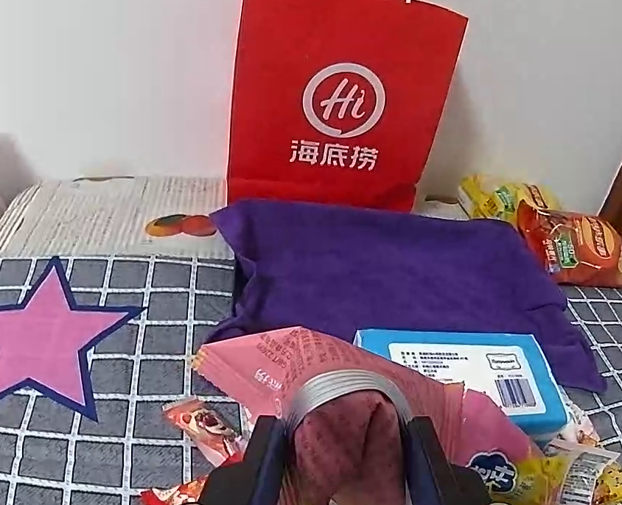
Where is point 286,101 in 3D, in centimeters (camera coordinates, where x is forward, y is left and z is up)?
(44.7, 2.7, 15.6)

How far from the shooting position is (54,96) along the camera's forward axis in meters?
0.497

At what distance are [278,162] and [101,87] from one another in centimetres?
25.6

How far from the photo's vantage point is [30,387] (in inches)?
11.73

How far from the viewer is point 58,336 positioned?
34.3 cm

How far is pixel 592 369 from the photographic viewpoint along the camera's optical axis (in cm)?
37.2

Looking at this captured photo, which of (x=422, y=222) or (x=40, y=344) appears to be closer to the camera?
(x=40, y=344)

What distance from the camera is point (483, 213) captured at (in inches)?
22.97

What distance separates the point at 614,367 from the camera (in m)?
0.402

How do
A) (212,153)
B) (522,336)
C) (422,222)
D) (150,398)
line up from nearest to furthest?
(150,398), (522,336), (422,222), (212,153)

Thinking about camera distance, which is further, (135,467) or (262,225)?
(262,225)

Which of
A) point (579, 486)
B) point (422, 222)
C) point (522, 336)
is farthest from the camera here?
point (422, 222)

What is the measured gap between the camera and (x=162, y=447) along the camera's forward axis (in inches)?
11.04

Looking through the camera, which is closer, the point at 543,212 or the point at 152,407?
the point at 152,407

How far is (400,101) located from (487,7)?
228 millimetres

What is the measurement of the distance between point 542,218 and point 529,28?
280 mm

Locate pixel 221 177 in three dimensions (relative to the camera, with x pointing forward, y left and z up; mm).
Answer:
(606, 122, 103)

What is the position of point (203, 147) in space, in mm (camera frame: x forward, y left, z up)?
(582, 142, 141)

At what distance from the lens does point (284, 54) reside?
415 mm

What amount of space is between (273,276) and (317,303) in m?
0.054

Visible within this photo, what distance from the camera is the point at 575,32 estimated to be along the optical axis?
0.540 metres

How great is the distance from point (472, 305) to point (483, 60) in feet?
1.156

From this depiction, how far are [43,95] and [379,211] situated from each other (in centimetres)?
45.7
